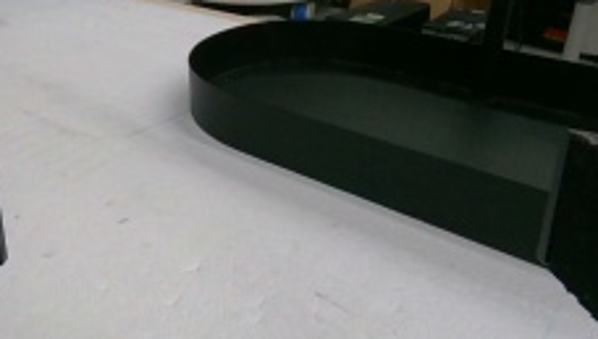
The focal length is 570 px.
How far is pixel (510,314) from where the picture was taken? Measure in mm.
199 mm
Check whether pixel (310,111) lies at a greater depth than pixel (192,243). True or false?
True
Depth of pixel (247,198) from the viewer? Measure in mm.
248 mm
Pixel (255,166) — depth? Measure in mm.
272 mm
